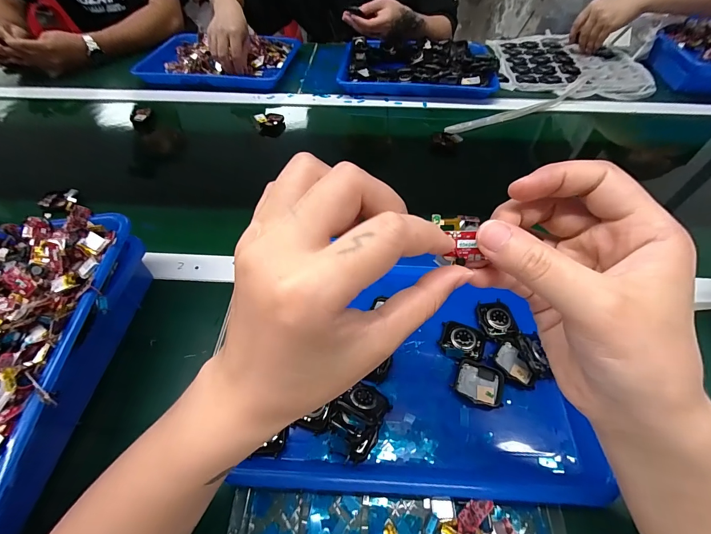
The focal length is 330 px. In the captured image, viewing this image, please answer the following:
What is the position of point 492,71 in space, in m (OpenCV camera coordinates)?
(0.279, -0.395, 0.669)

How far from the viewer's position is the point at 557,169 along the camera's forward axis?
0.478 ft

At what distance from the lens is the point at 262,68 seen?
78.1 centimetres

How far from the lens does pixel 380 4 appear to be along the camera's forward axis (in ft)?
2.313

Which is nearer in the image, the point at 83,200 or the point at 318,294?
the point at 318,294

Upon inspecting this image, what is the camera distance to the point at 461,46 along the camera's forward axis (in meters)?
0.766

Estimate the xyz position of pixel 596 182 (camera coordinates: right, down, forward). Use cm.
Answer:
(10.7, -3.8, 14.6)

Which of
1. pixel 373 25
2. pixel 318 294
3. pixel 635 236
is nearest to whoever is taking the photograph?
pixel 318 294

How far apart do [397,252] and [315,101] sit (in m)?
0.689

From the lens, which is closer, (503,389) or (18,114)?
(503,389)

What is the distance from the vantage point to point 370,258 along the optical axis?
0.109 metres

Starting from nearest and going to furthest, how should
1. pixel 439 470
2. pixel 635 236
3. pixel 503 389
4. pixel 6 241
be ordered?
1. pixel 635 236
2. pixel 439 470
3. pixel 503 389
4. pixel 6 241

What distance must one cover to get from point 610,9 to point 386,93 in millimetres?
504

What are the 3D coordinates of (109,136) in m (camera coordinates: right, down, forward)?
(-0.862, -0.457, 1.164)

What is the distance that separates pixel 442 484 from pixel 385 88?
2.274 ft

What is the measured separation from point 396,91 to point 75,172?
3.491 ft

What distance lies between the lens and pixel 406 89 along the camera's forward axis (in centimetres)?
68.5

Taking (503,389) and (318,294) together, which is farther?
(503,389)

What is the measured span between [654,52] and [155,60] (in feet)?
3.810

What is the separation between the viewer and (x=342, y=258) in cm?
10.8

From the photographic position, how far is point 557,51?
0.798 metres

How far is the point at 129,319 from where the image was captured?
373 mm

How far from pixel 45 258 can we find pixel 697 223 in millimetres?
1239
